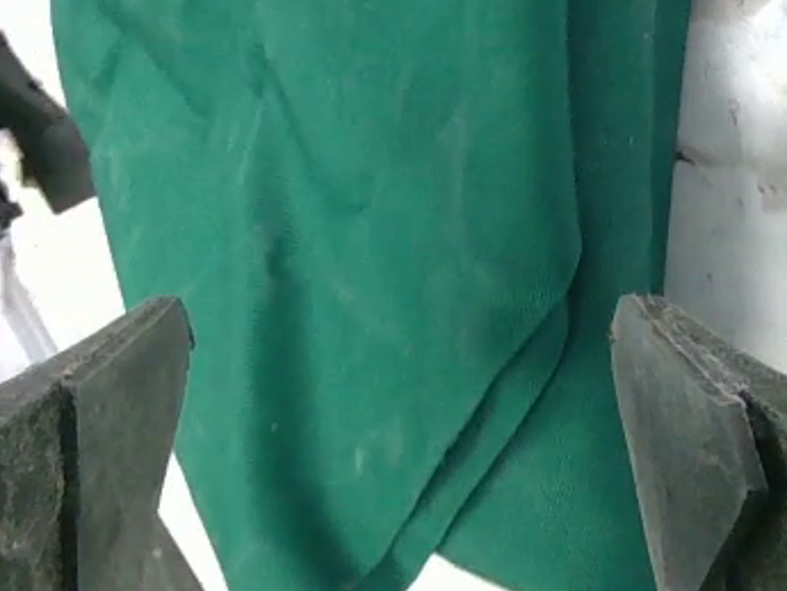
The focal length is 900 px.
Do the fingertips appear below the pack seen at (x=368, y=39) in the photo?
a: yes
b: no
a
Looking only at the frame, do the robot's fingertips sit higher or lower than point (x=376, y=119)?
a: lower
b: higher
a
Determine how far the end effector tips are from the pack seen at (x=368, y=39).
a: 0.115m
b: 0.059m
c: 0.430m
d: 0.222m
b
